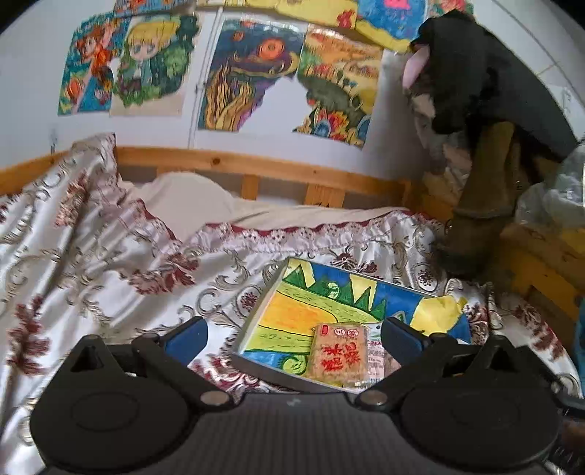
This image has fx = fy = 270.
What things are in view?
Painted tray, packets, patterned cloth, colourful pictures, dark bundled fabric, black gripper
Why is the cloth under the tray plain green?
It isn't plain green; it is whitish with a dark red floral pattern.
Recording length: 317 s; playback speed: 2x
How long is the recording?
317 seconds
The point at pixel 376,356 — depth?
approximately 0.361 meters
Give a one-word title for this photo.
Tray
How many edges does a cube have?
Twelve edges
